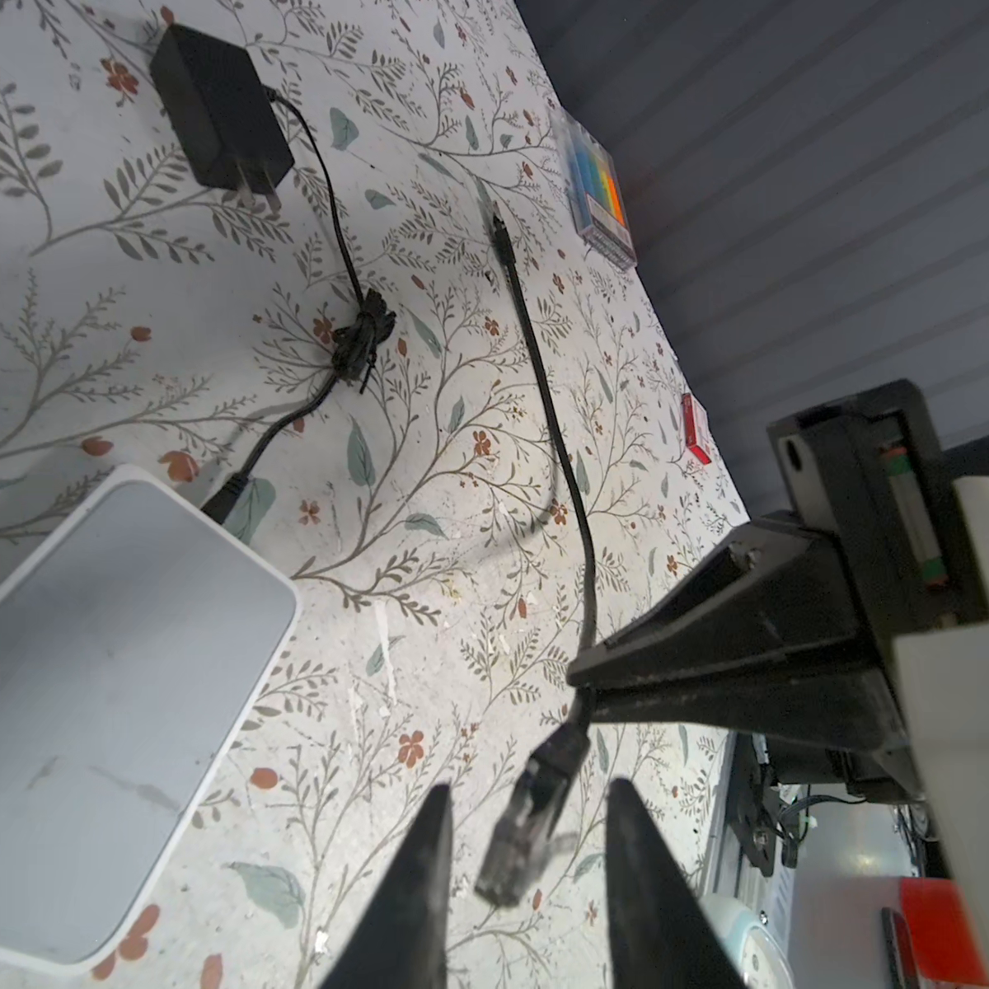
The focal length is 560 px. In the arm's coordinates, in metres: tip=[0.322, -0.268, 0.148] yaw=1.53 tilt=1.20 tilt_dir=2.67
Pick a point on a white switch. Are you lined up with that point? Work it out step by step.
White switch: at (28, 711)
Spot straight below the gripper: (206, 837)
Gap right in the picture ≈ -0.057 m
Gap up in the picture ≈ 0.023 m
Picture right, in the arm's axes = (cos(yaw), sin(yaw)) = (cos(1.53), sin(1.53)) = (0.041, 0.999)
Picture up, in the arm's axes = (-sin(yaw), cos(yaw)) = (-0.999, 0.041)
Move = gap right × picture right + gap up × picture up = -0.057 × (0.041, 0.999) + 0.023 × (-0.999, 0.041) = (-0.025, -0.056) m
Goal = tip + move = (0.322, -0.268) + (-0.025, -0.056) = (0.297, -0.324) m
Length of the move = √((-0.025)² + (-0.056)²) = 0.061 m
Lined up (within 0.02 m)? 0.061 ≥ 0.02, so no
